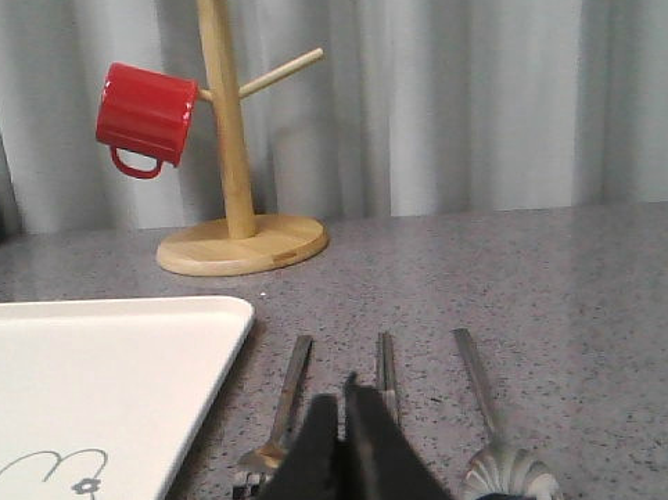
[request] How far off is the fork at (286, 388) from whoever took this picture, in inches?
[reply] The fork at (286, 388) lies at roughly 14.1 in from the camera.
[request] Which object lies further away from the lens, the spoon at (505, 481) or the point at (591, 212)?
[reply] Comparing the spoon at (505, 481) with the point at (591, 212), the object at greater depth is the point at (591, 212).
[request] Tell me if the chopsticks at (383, 362) is beyond 8 in from the camera.
[reply] Yep
[request] Is it the tray at (63, 370) or the point at (291, 482) that's closer to the camera?
[reply] In the comparison between the tray at (63, 370) and the point at (291, 482), the closer to the camera is the point at (291, 482).
[request] Depth reading at the point at (563, 92), in inches?
[reply] The distance from the camera to the point at (563, 92) comes out to 24.8 in.
[request] Please determine whether the point at (300, 449) is closer to the camera than the point at (574, 486).
[reply] Yep
[request] Pick the farther one: the point at (405, 344) or the point at (254, 114).
[reply] Between the point at (405, 344) and the point at (254, 114), the more distant from the lens is the point at (254, 114).
[request] Distance between the fork at (286, 388) and the spoon at (505, 481) please
Answer in inches.
[reply] The real-world distance between the fork at (286, 388) and the spoon at (505, 481) is approximately 5.3 in.
